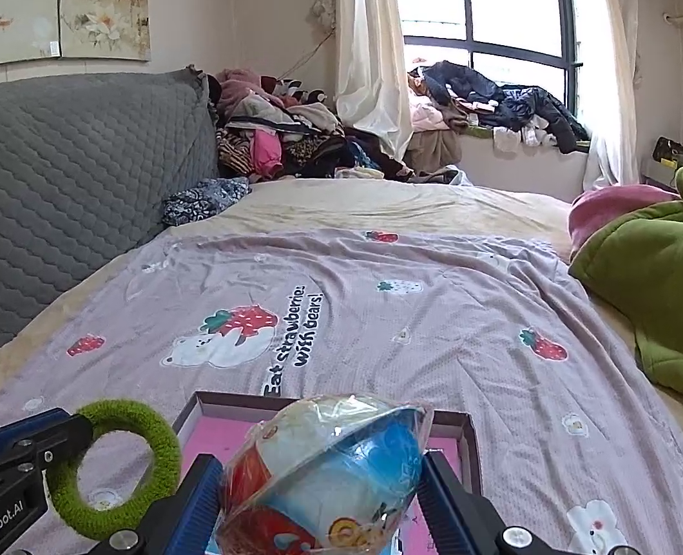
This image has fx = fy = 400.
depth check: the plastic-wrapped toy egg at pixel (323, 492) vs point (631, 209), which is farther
point (631, 209)
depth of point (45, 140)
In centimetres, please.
75.8 cm
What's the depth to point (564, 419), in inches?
14.8 in
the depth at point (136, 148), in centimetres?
112.0 cm
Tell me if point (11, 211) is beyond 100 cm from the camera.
no
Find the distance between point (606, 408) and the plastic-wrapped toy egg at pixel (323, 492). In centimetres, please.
45.4 cm
